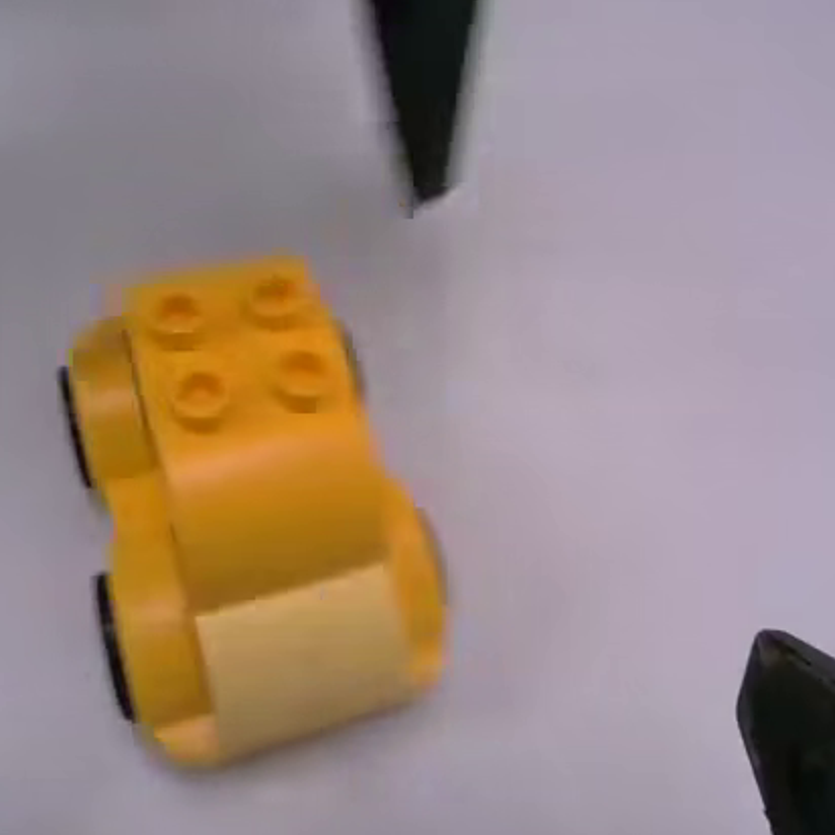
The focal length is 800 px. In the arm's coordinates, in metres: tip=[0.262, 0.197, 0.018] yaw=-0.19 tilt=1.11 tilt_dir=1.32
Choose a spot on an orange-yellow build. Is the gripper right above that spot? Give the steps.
Orange-yellow build: at (274, 609)
Spot straight below the gripper: (322, 785)
Error right in the image ≈ -0.010 m
Error up in the image ≈ 0.017 m
Image right, in the arm's axes = (cos(yaw), sin(yaw)) = (cos(-0.19), sin(-0.19)) = (0.982, -0.189)
Image up, in the arm's axes = (-sin(yaw), cos(yaw)) = (0.189, 0.982)
Move = error right · image right + error up · image up = -0.010 · (0.982, -0.189) + 0.017 · (0.189, 0.982) = (-0.007, 0.019) m
Target = tip + move = (0.262, 0.197) + (-0.007, 0.019) = (0.255, 0.216) m
Distance to move = √((-0.007)² + 0.019²) = 0.02025 m
Lined up (within 0.02 m)? 0.02025 ≥ 0.02, so no
